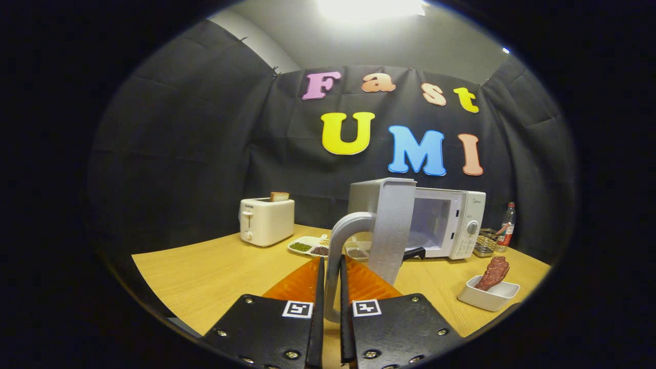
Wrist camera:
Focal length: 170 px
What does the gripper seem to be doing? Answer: Opening or closing the microwave door
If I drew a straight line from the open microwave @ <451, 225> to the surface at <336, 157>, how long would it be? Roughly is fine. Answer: About 0.69 m.
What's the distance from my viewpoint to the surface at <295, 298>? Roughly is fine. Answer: About 0.08 m.
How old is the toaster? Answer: Can't tell from the photo
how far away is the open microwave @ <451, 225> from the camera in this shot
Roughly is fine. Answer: About 0.39 m.
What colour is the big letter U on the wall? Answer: The letter U is yellow.
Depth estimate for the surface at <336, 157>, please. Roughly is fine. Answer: About 0.91 m.
